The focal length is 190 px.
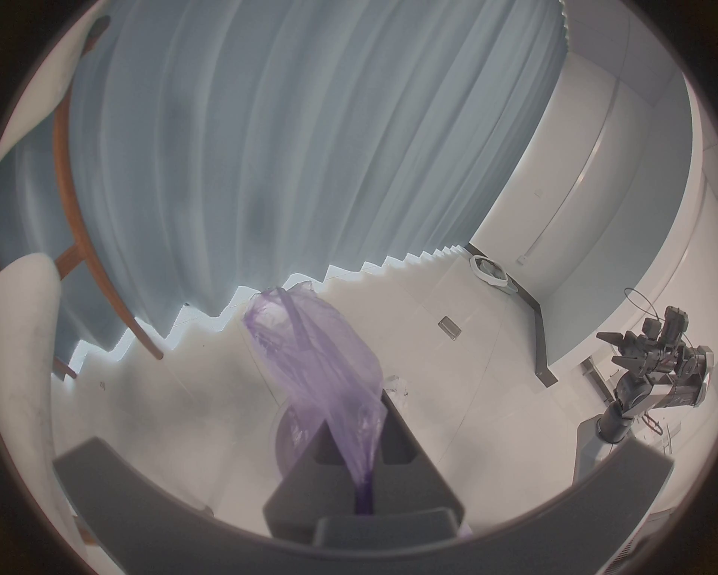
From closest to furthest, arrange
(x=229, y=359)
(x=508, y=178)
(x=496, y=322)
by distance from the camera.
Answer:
1. (x=229, y=359)
2. (x=496, y=322)
3. (x=508, y=178)

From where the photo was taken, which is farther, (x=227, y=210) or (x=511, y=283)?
(x=511, y=283)

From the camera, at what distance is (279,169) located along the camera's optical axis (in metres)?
0.38

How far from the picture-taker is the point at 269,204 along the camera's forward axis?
0.44m

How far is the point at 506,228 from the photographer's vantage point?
1.62 meters

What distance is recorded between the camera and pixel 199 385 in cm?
38.4

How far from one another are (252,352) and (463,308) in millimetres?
1128

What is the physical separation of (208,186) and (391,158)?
55.2cm

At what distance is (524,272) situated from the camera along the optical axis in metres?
1.61

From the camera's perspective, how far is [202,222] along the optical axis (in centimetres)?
31.5

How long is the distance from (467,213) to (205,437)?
1.84 metres

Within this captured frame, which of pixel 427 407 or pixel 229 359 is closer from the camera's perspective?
pixel 229 359

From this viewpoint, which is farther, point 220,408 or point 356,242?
point 356,242

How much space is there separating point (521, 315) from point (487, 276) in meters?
0.46

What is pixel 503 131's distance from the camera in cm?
78.0

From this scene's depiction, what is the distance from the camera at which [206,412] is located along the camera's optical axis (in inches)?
13.71

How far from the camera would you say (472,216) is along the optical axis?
1460 millimetres

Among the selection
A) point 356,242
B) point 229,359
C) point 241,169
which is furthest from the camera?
point 356,242

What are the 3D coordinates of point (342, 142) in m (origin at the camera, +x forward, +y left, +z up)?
(0.458, 0.045, 0.404)

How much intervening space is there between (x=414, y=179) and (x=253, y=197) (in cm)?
61.1

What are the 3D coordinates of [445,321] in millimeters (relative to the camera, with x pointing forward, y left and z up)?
(952, -455, -172)

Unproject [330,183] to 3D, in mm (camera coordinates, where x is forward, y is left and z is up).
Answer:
(539, 87, 316)

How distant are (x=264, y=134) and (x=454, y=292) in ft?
4.15
